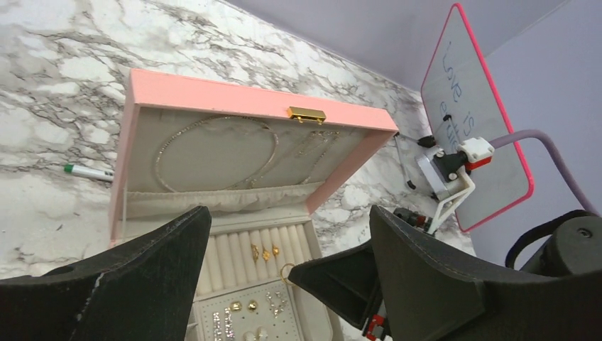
(1) Looking at this photo's reflection in a mirror, which side of the picture is the green cap at (69, 168) on, left or right?
a. left
b. right
Solution: b
(2) Suppose a toss meant for the former at (287, 245) hit the green cap at (69, 168) instead. Did it go wide to the left or right of the target, as seen by the camera?
a. right
b. left
Solution: b
